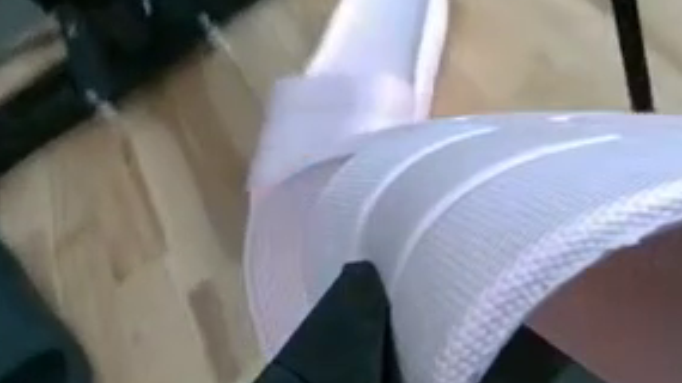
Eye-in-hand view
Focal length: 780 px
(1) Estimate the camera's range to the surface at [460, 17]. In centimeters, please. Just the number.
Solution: 52.9
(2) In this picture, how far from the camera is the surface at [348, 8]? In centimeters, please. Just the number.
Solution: 52.9
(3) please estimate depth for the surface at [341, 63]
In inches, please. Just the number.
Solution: 19.2
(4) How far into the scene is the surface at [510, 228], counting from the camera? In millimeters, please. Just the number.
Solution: 82
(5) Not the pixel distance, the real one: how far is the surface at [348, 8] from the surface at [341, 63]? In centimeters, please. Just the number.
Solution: 6.1
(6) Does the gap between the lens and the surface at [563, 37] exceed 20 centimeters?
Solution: Yep
